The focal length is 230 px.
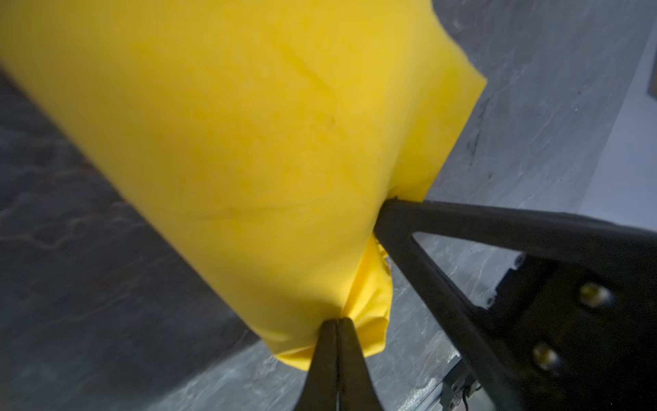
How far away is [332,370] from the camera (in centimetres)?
6.7

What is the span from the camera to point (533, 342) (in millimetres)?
68

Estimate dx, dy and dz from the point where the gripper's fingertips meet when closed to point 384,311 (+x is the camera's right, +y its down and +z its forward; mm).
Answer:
(27, 0, 21)

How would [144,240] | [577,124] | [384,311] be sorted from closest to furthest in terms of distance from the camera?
1. [144,240]
2. [384,311]
3. [577,124]

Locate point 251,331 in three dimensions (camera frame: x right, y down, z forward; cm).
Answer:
(-3.2, 4.7, 8.9)

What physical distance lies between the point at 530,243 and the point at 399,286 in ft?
0.273

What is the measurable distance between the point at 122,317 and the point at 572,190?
44.3cm

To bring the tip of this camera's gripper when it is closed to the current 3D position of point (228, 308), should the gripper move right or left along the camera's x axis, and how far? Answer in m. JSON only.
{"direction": "left", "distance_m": 0.036}

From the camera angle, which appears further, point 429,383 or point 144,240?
point 429,383

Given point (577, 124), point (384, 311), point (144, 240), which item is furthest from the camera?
point (577, 124)

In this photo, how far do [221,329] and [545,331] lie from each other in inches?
4.01

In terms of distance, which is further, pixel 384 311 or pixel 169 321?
pixel 384 311

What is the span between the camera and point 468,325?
7.3 cm

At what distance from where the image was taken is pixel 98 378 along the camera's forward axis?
65 mm

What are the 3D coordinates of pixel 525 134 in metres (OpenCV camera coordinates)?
(0.141, -0.046, 0.168)

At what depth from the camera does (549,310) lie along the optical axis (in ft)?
0.218

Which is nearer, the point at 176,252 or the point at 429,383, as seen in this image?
the point at 176,252

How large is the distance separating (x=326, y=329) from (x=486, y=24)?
14.3cm

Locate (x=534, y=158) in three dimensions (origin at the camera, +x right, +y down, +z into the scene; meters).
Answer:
(0.168, -0.034, 0.192)

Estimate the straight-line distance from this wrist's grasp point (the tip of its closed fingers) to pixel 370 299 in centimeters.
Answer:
2.4

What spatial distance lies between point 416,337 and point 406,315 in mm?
35

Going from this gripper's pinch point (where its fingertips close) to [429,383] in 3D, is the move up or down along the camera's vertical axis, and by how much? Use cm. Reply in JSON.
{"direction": "down", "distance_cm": 11.5}

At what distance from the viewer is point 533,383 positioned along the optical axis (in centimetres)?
6.5

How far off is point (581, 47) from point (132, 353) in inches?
12.08

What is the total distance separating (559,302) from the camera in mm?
65

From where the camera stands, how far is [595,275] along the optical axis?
0.059 metres

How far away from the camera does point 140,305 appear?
65 mm
